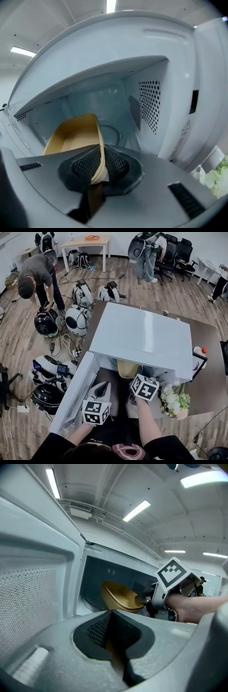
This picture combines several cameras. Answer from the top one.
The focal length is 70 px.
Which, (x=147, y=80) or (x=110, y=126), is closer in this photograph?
(x=147, y=80)

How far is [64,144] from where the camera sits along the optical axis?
0.141 m

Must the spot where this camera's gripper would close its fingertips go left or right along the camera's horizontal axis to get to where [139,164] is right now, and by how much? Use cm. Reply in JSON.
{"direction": "right", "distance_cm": 4.7}

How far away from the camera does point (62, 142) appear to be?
140 millimetres

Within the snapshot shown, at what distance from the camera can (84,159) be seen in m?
0.066

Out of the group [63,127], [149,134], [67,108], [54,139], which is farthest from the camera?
[67,108]

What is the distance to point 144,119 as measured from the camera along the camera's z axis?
0.117 meters

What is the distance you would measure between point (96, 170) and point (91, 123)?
121 millimetres

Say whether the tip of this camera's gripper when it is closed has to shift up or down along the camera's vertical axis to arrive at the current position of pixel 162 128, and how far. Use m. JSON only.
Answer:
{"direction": "up", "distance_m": 0.036}

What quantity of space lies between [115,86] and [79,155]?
0.894 feet

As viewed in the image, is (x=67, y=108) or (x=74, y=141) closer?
(x=74, y=141)

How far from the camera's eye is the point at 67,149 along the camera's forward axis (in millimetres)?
133

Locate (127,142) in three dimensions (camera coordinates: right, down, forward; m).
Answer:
(0.041, 0.087, 0.197)

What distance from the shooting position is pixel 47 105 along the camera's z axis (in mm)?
183

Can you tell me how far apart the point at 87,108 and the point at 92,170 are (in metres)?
0.287

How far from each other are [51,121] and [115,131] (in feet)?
0.865

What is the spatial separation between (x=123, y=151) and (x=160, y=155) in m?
0.050

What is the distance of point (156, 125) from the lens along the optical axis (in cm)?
7.3

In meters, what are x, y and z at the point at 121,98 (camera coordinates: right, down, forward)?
(0.031, -0.068, 0.296)

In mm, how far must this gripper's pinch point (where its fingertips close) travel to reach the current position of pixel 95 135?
57

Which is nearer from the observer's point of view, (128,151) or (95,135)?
(128,151)

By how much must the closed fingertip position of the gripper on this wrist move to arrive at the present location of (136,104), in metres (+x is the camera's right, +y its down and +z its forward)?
(0.073, -0.071, 0.043)

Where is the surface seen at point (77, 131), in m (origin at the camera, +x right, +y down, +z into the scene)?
(-0.102, 0.051, 0.171)

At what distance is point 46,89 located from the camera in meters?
0.040

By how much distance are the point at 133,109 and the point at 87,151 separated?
0.159m

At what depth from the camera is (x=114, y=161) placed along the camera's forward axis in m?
0.081

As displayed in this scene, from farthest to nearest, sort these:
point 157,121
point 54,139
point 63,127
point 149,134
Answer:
1. point 63,127
2. point 54,139
3. point 149,134
4. point 157,121
